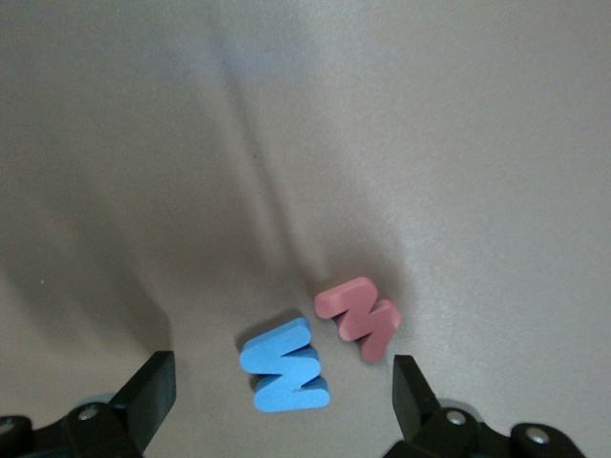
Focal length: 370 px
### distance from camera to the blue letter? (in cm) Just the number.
14.8

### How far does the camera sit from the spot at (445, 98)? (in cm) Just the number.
13.8

